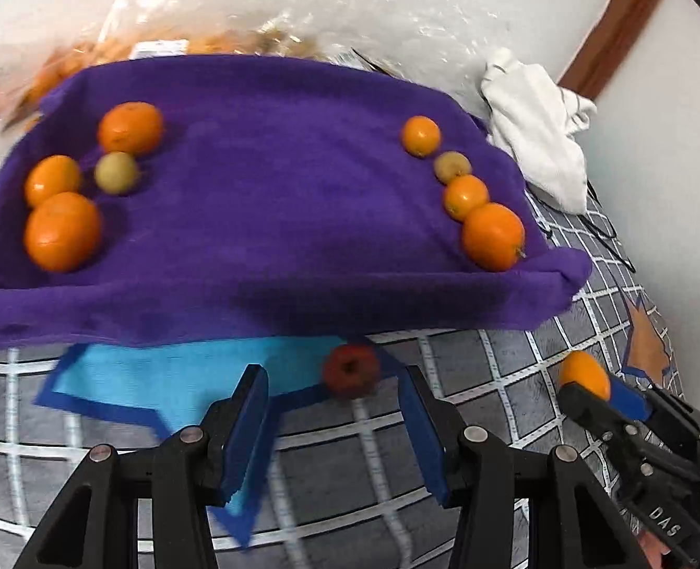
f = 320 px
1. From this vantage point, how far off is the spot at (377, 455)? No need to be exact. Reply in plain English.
Somewhere near 12 cm.
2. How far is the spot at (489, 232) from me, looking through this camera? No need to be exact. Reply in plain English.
Depth: 17 cm.
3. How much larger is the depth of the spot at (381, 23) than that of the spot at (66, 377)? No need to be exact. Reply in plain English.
About 17 cm.
